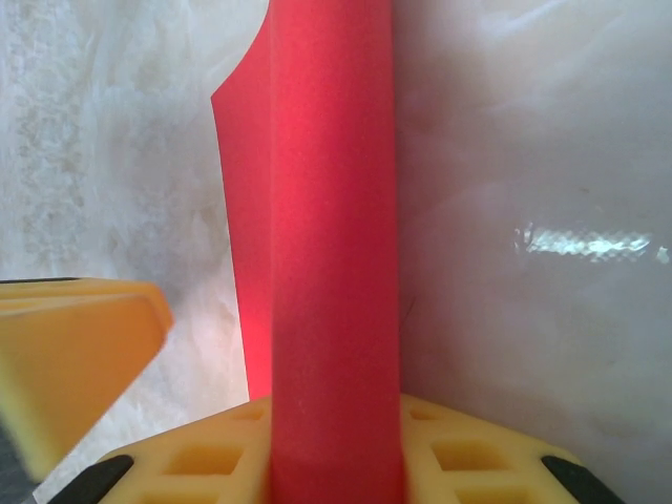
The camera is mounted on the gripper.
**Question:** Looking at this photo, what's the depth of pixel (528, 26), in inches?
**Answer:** 2.8 inches.

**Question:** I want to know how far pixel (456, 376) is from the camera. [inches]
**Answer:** 3.3 inches.

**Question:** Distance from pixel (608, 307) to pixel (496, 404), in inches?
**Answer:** 1.1 inches.

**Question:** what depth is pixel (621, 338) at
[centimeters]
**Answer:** 6.5 centimeters.

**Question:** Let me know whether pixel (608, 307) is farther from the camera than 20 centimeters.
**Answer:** No.

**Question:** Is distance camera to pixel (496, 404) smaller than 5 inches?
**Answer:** Yes.

